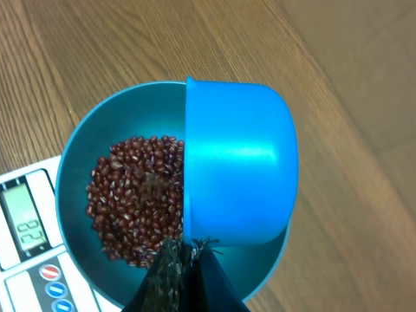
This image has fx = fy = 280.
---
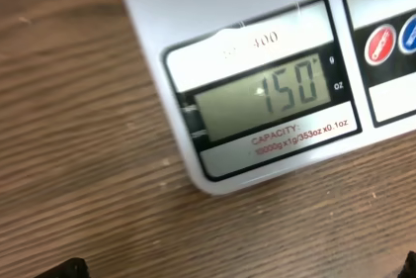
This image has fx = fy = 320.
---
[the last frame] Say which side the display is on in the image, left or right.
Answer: right
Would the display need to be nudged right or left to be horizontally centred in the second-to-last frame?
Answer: right
